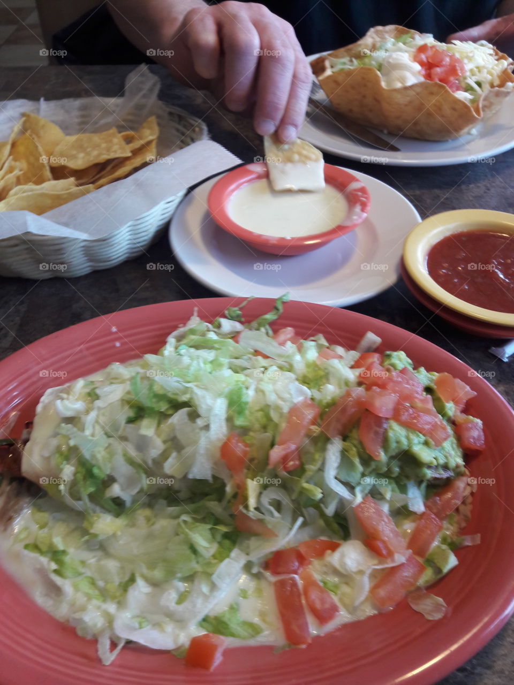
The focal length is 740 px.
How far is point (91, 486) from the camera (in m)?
0.356
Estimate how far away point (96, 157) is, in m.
0.509
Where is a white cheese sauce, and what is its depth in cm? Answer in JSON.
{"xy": [286, 210], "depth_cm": 51.5}
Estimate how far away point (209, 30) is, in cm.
54.5
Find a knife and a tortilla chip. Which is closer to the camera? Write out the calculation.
Knife: at (354, 127), depth ≈ 61.1 cm
Tortilla chip: at (89, 149), depth ≈ 51.9 cm
Depths: 51.9 < 61.1
Closer: tortilla chip
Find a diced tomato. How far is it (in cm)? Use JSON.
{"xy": [293, 435], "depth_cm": 35.3}
